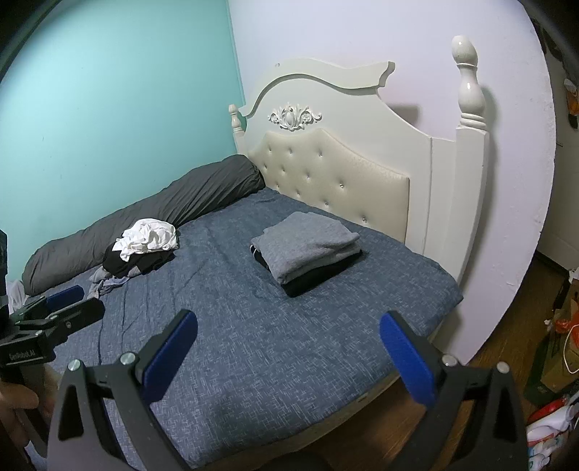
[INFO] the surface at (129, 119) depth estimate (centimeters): 97.1
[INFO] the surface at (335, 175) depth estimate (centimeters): 72.8
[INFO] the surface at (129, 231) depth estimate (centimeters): 89.6
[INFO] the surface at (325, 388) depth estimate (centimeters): 32.9
